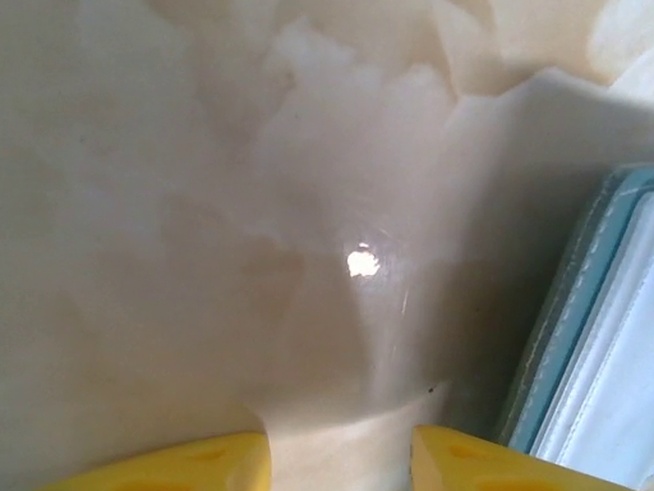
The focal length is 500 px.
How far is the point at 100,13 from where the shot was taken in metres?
0.053

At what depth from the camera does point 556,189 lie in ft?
0.313

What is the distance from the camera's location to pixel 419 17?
0.069 m

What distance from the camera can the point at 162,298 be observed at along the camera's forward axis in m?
0.069

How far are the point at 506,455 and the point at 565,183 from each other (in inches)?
2.05

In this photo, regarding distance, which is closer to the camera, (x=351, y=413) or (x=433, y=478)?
(x=433, y=478)

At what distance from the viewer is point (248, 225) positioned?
2.76 inches

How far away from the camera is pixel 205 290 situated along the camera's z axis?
7.1 centimetres

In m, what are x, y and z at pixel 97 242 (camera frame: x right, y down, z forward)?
(-0.028, 0.000, 0.062)

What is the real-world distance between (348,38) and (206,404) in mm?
58

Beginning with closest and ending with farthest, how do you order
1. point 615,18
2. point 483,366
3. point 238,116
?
point 238,116 → point 615,18 → point 483,366

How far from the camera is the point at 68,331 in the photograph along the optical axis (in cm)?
6.5

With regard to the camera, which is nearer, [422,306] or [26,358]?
[26,358]

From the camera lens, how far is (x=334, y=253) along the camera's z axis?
7.9 cm

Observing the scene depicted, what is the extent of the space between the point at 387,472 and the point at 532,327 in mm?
45

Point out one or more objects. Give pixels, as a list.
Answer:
- holder [646,324]

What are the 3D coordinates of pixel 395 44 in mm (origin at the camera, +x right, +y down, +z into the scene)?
(9, -27, 69)
